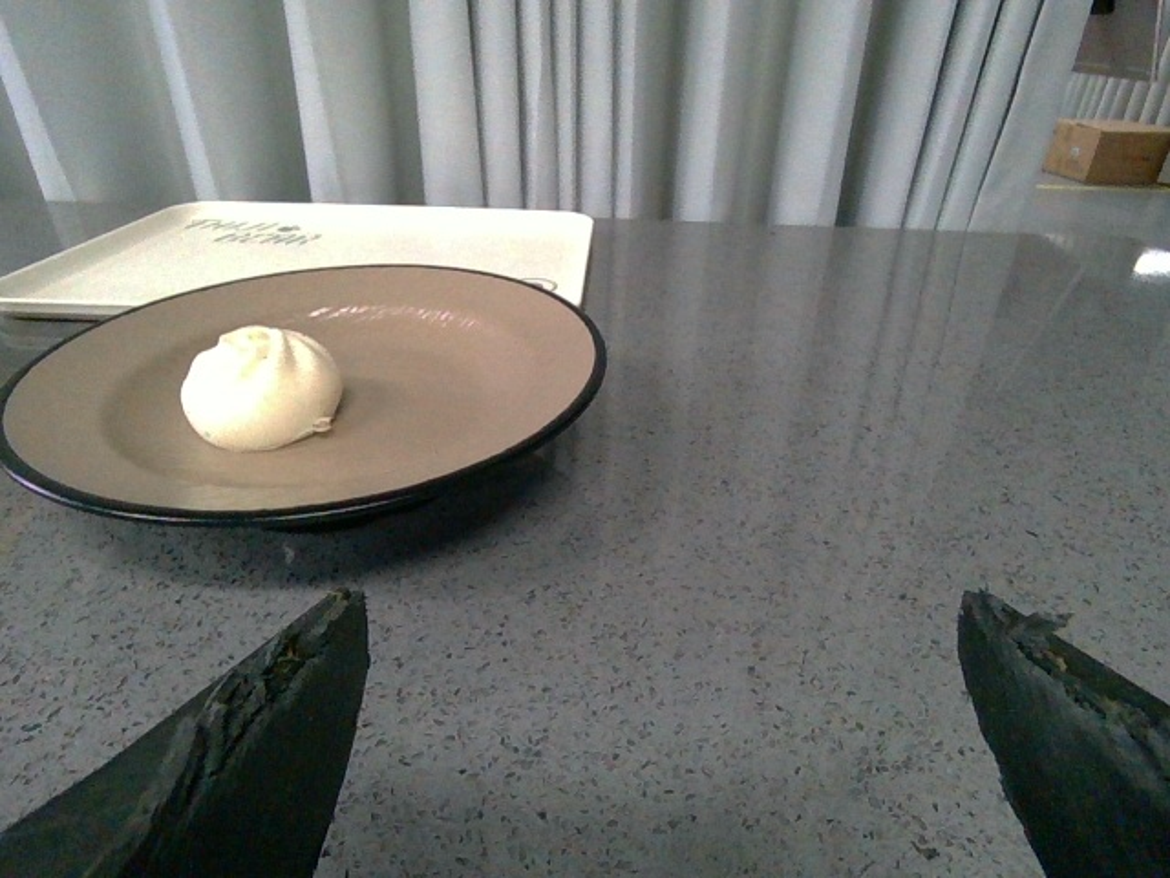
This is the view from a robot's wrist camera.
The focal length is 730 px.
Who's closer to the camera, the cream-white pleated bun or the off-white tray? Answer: Between the cream-white pleated bun and the off-white tray, the one more in the foreground is the cream-white pleated bun.
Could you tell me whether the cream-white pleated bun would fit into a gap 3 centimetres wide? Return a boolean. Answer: false
